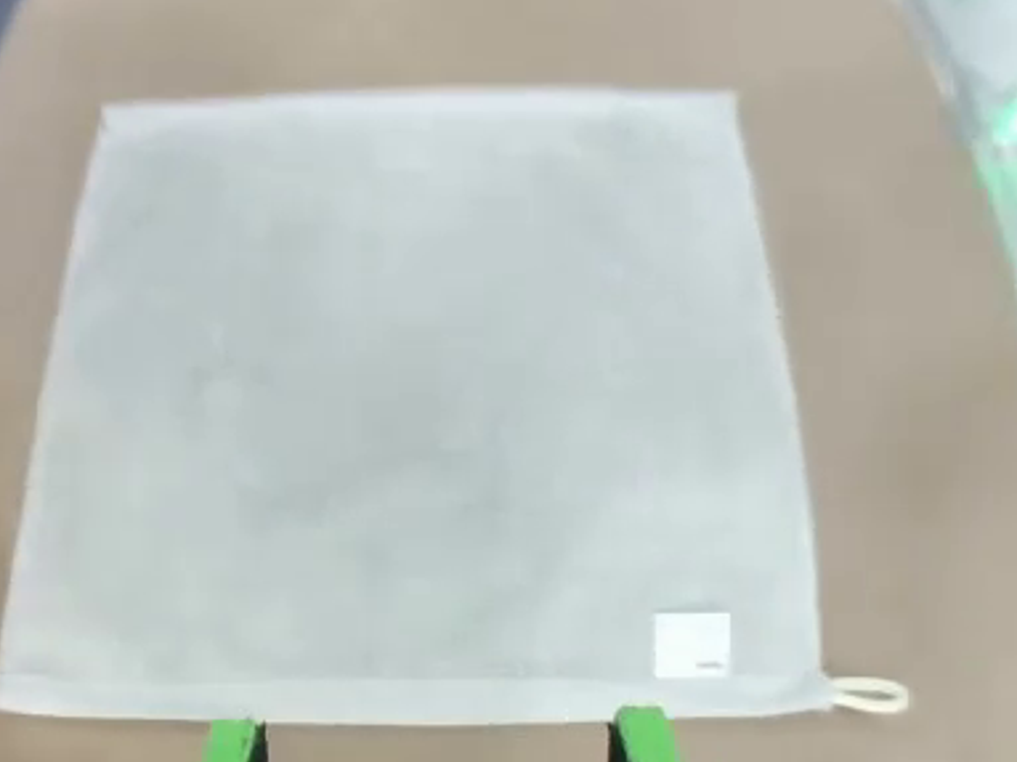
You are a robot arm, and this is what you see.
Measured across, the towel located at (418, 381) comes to 36 centimeters.
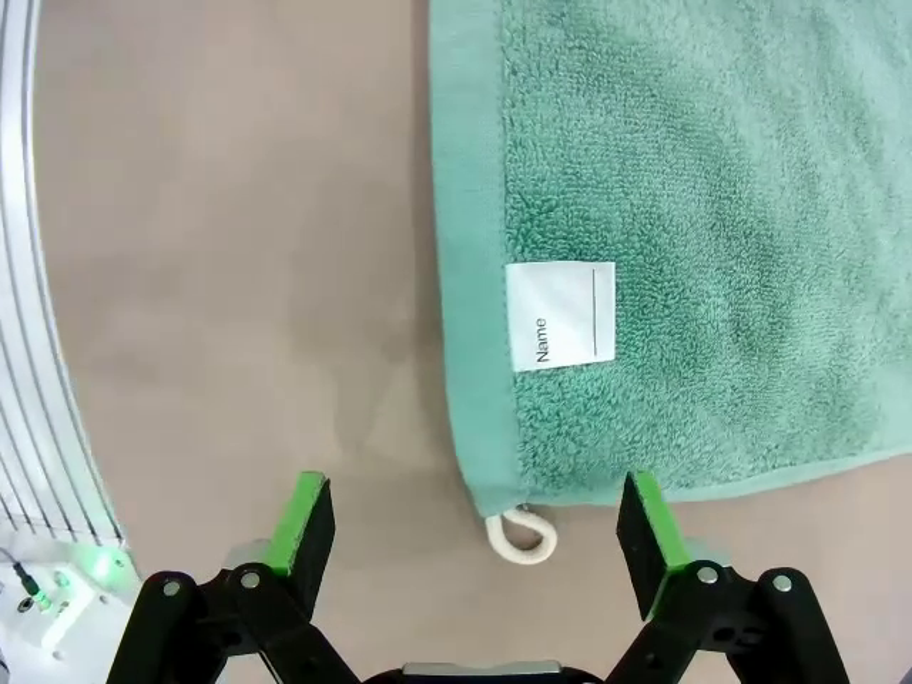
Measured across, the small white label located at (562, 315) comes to 3 centimeters.
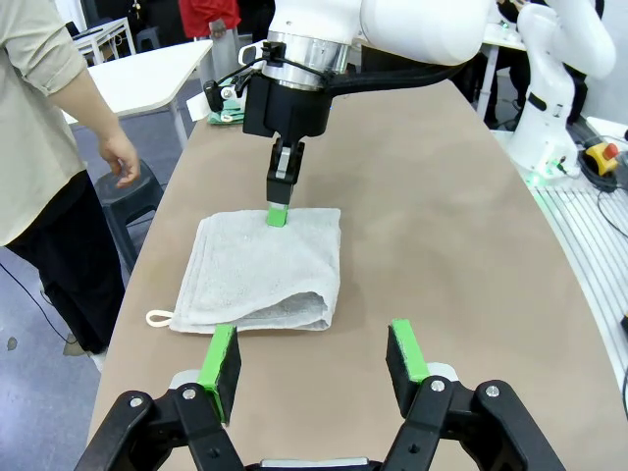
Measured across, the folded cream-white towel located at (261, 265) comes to 19 centimeters.
